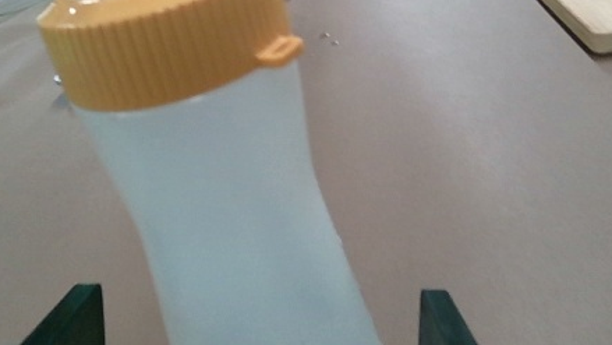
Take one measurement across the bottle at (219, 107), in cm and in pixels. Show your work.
True span ≈ 4.5 cm
Opposite edges: (98, 150), (298, 80)
Span in pixels = √((298 - 98)² + (150 - 80)²) = 212 px
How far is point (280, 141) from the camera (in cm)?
10.5
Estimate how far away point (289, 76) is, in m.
0.105
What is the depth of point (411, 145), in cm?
32.3
